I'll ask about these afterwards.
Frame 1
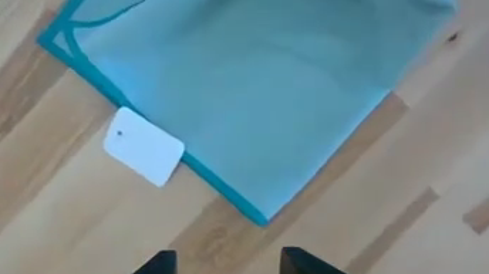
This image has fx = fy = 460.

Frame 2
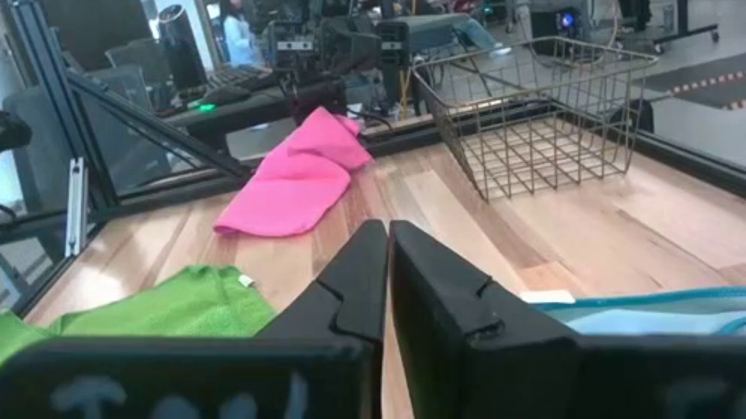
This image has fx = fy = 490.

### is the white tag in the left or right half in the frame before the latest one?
left

